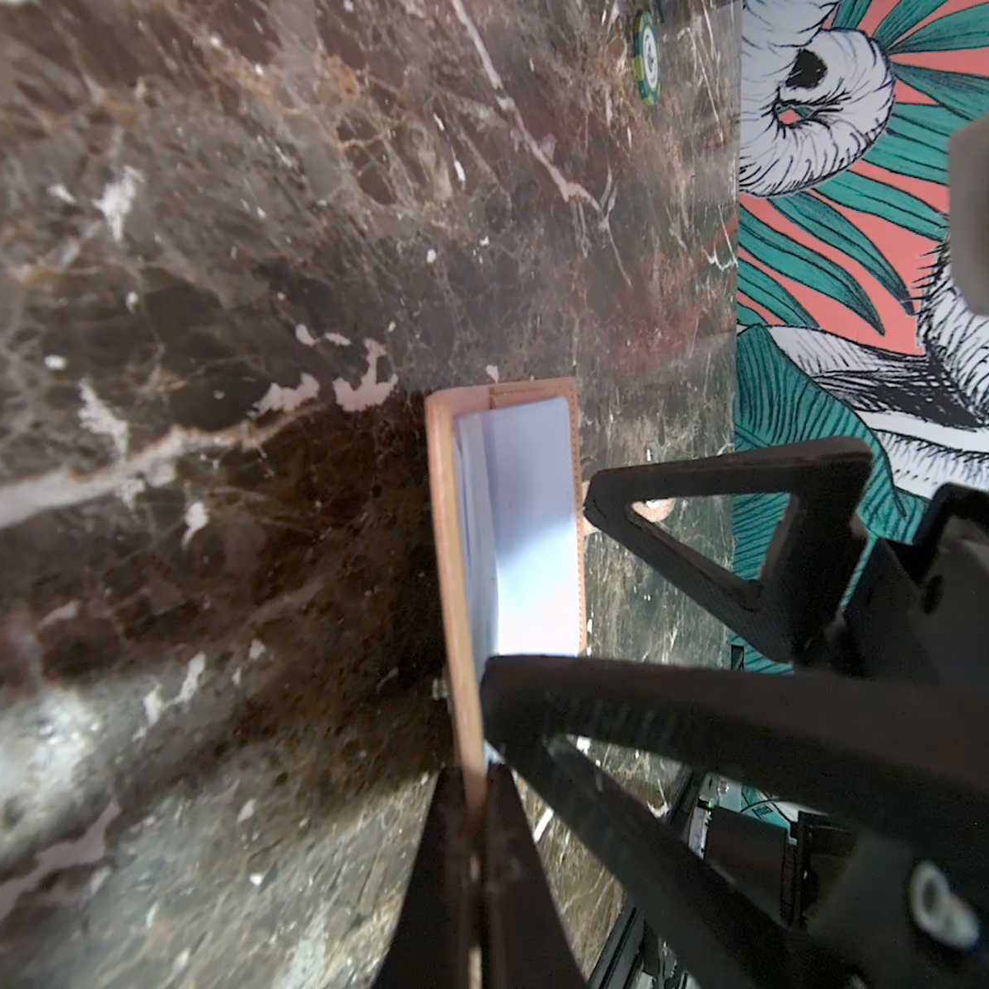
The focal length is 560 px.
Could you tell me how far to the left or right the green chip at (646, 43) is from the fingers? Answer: Right: 0.096 m
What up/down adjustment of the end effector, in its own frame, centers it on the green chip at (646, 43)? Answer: Up: 0.148 m
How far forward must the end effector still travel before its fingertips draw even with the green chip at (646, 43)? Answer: 0.295 m
